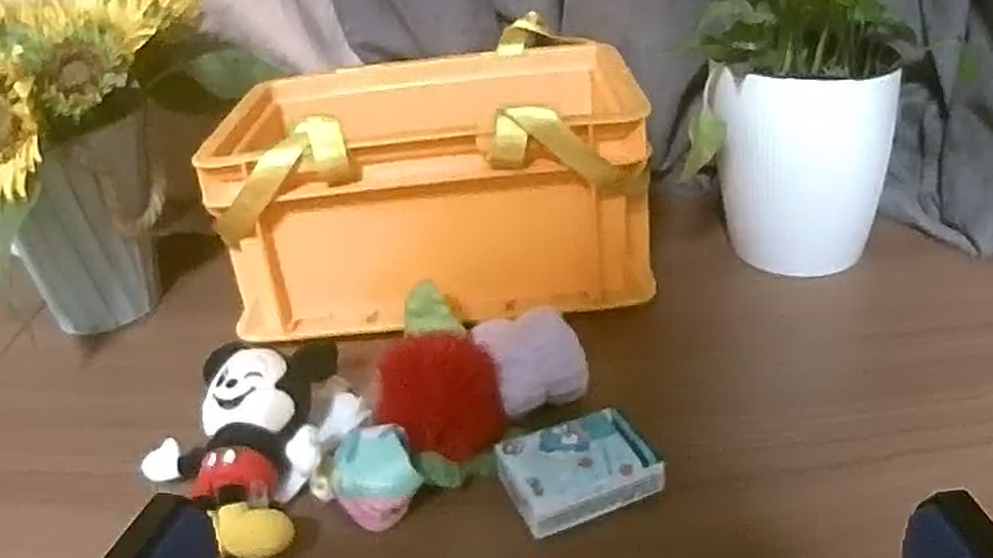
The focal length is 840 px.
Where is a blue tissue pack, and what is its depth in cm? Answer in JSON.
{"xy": [587, 466], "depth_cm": 39.7}
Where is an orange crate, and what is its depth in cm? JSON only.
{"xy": [496, 180], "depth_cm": 51.4}
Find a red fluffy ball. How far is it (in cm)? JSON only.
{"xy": [437, 387], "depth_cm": 42.1}
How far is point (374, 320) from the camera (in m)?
0.551
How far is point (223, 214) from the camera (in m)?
0.496
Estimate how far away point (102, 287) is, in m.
0.568
